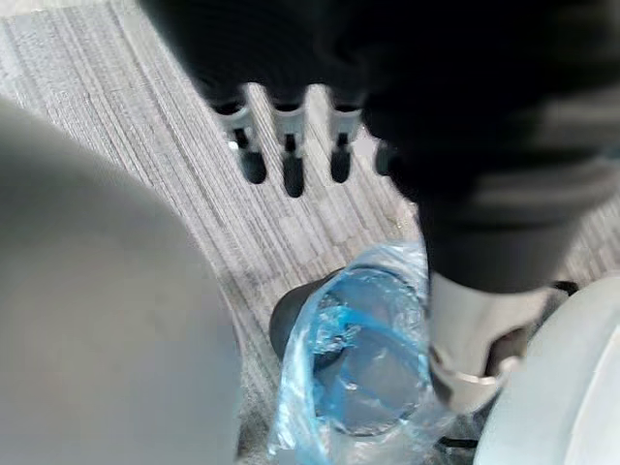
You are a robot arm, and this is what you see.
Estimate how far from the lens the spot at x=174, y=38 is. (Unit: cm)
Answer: 6.6
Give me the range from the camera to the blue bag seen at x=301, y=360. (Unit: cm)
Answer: 29.5
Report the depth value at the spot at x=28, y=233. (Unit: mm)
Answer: 100
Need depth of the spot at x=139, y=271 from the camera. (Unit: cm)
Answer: 12.7
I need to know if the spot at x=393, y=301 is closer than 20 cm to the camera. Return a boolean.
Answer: False
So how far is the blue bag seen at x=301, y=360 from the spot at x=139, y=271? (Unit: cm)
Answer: 20.9
